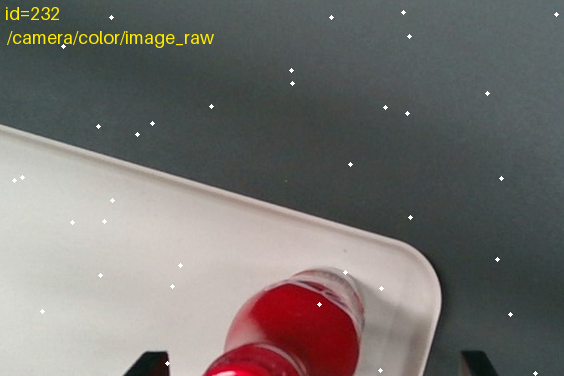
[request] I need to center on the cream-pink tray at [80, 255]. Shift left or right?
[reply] left
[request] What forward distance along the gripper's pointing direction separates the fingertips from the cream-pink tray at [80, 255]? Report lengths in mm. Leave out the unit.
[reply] 157
